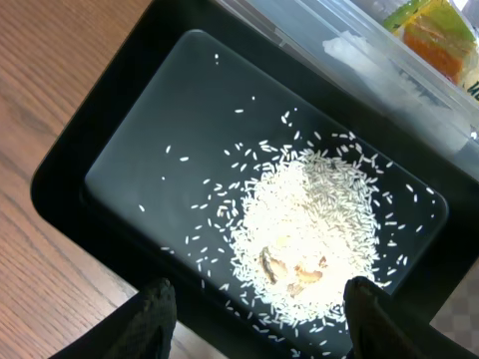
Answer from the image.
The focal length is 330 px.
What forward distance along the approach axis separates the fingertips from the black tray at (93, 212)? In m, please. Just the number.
0.149
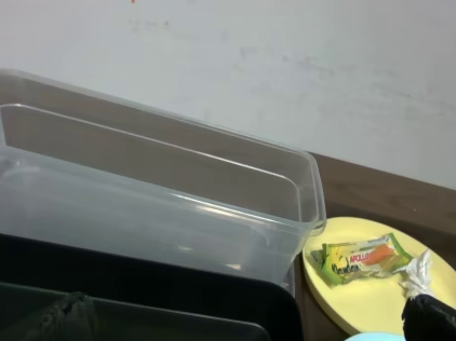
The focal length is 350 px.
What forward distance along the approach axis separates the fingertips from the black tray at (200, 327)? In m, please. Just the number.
0.125
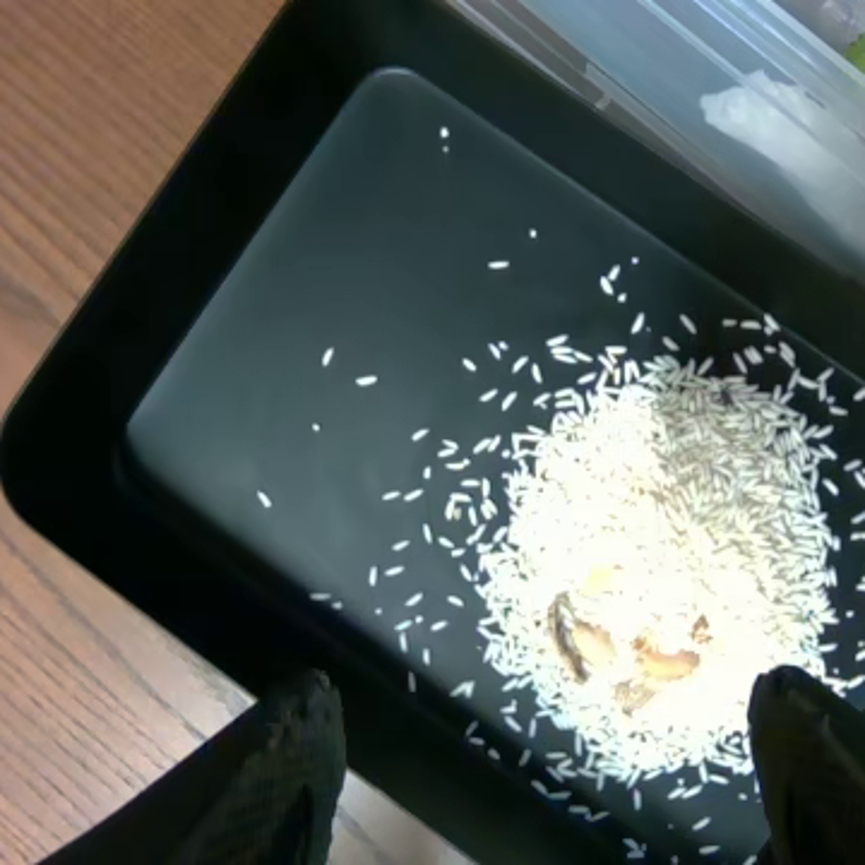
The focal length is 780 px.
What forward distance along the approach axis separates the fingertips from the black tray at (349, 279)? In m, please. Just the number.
0.179
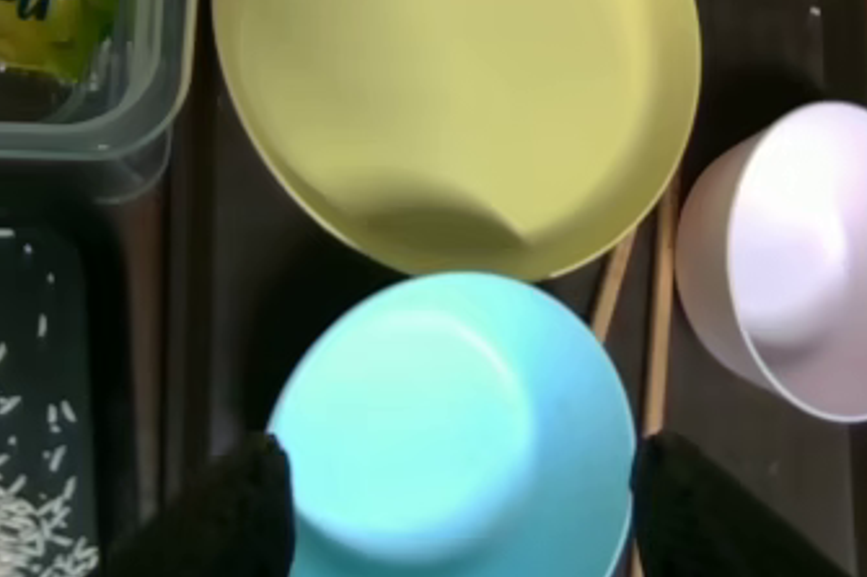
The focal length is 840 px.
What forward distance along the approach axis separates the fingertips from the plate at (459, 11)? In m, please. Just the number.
0.234
